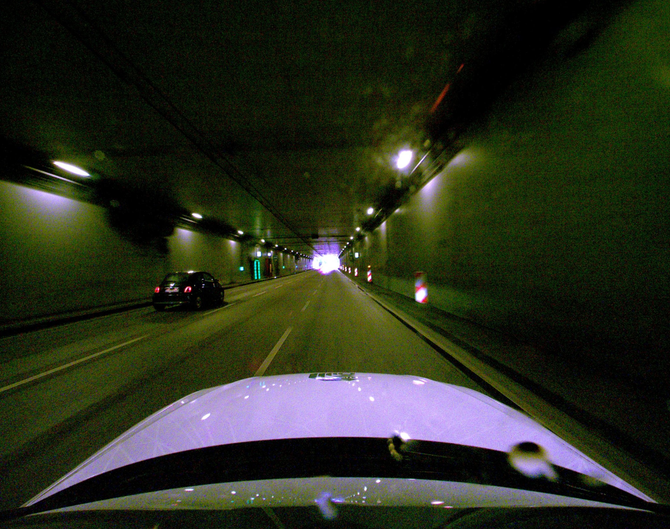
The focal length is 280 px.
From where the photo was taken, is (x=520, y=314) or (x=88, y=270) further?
(x=88, y=270)

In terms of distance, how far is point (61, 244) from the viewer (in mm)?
9385

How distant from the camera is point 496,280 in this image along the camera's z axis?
5.86 m

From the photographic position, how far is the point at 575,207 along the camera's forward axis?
3922mm

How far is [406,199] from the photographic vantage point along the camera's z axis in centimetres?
1231

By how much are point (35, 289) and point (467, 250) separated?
1259cm

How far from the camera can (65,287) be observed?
9.42 metres

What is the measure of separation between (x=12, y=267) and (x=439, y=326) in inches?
464

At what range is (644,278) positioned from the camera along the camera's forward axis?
3.11 meters

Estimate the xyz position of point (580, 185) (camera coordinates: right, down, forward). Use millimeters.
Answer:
(3236, -1025, 3819)

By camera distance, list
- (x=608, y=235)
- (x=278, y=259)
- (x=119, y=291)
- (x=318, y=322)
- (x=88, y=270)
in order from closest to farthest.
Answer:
1. (x=608, y=235)
2. (x=318, y=322)
3. (x=88, y=270)
4. (x=119, y=291)
5. (x=278, y=259)

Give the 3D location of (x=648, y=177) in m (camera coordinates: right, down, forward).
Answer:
(3.26, -0.90, 3.03)

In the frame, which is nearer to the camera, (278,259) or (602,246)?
(602,246)

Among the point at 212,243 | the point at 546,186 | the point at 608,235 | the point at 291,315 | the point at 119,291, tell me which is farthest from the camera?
the point at 212,243

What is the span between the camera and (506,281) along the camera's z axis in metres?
5.53

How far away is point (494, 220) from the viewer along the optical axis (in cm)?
585

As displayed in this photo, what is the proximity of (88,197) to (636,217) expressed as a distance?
14.8 m

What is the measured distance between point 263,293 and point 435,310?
1102 centimetres

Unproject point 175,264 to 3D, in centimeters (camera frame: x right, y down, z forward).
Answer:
(-937, 3, 1635)

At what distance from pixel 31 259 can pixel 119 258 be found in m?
3.61

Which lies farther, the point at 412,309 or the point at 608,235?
the point at 412,309

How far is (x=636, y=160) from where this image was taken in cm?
314

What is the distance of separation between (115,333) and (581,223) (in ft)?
30.9
